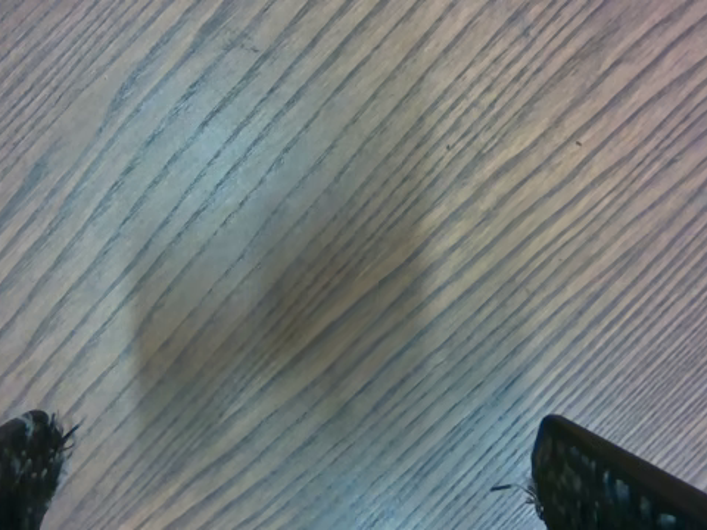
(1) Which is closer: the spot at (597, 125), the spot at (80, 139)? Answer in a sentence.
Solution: Comparing how far the spot at (597, 125) and the spot at (80, 139) are from the camera, the nearer is the spot at (80, 139).
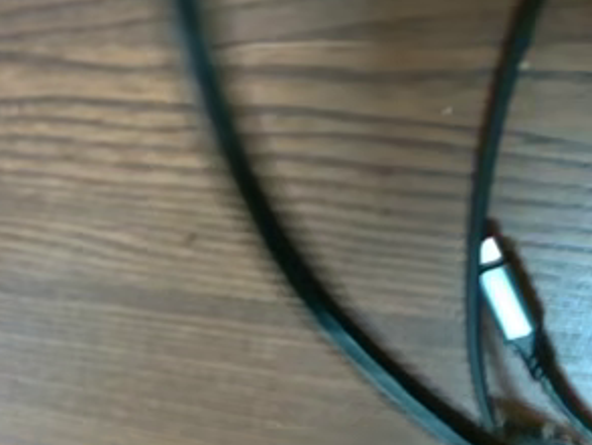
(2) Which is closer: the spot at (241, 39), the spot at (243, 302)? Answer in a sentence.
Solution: Comparing how far the spot at (241, 39) and the spot at (243, 302) are from the camera, the nearer is the spot at (241, 39).
